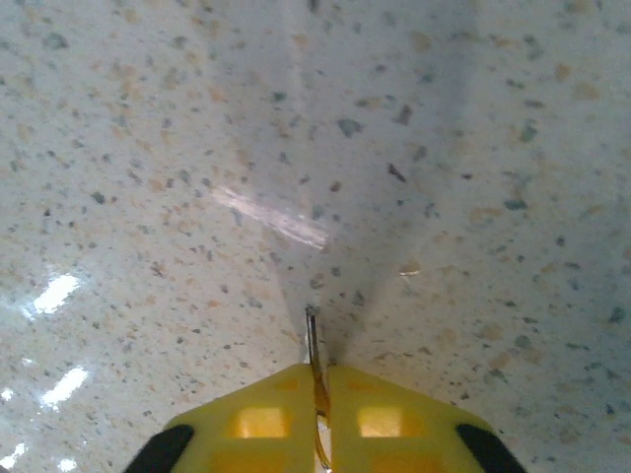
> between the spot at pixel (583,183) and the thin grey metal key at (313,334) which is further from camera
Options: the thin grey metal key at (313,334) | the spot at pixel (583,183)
the thin grey metal key at (313,334)
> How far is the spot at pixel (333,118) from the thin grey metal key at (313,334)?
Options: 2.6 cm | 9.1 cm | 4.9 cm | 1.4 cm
4.9 cm
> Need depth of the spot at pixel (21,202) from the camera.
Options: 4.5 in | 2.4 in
4.5 in
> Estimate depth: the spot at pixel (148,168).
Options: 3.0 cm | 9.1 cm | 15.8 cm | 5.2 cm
9.1 cm
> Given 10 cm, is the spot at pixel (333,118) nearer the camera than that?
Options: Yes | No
Yes
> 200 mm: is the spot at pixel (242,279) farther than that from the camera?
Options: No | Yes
No
